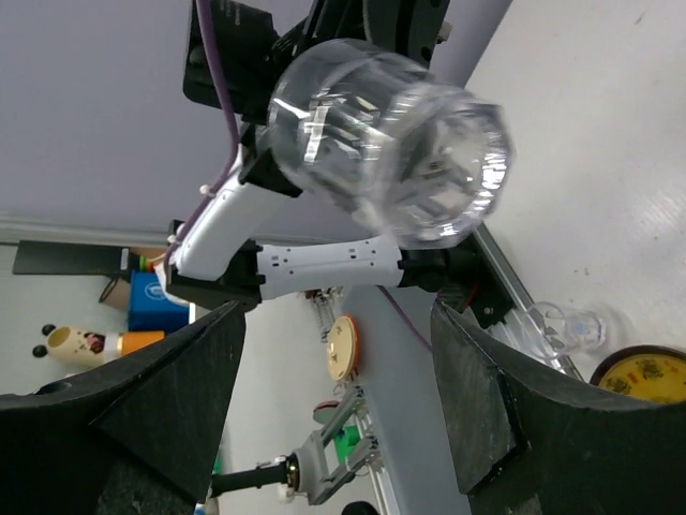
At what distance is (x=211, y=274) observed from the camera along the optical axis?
496 millimetres

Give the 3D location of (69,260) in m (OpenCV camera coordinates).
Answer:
(-0.578, 0.010, 0.856)

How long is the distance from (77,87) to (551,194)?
0.677m

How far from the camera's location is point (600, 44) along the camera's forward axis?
49.6 centimetres

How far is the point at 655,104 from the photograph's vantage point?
0.435m

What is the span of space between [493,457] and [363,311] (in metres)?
0.935

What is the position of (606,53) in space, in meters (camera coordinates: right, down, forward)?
(0.299, -0.237, 0.489)

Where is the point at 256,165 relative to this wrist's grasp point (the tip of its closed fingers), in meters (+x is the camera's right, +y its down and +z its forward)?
(-0.074, -0.093, 0.203)

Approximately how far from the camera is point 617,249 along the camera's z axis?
462 millimetres

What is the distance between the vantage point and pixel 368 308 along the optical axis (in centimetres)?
98.8

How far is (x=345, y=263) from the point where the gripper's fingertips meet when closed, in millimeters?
421

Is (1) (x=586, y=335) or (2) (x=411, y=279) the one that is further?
(2) (x=411, y=279)

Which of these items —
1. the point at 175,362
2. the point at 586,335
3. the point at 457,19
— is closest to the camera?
the point at 175,362

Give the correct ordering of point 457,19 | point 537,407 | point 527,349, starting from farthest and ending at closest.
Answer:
1. point 457,19
2. point 527,349
3. point 537,407

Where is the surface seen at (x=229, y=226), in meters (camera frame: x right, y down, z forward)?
(-0.124, -0.029, 0.430)

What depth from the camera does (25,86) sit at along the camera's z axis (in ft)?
1.917

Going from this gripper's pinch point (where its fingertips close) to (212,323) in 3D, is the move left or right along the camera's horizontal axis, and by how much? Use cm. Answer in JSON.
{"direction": "left", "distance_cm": 3.2}

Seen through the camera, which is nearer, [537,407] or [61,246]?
[537,407]

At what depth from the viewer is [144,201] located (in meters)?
0.764

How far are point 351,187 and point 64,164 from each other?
2.428ft

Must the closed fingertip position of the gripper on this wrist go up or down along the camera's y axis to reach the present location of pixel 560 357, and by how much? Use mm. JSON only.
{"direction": "down", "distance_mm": 108}

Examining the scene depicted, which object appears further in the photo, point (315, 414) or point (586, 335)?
point (315, 414)

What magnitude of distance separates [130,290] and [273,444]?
132.8 cm

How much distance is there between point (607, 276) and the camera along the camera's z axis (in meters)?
0.471

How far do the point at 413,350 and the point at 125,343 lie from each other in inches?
87.01

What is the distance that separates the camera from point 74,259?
2.817 feet

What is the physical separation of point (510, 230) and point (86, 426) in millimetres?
614
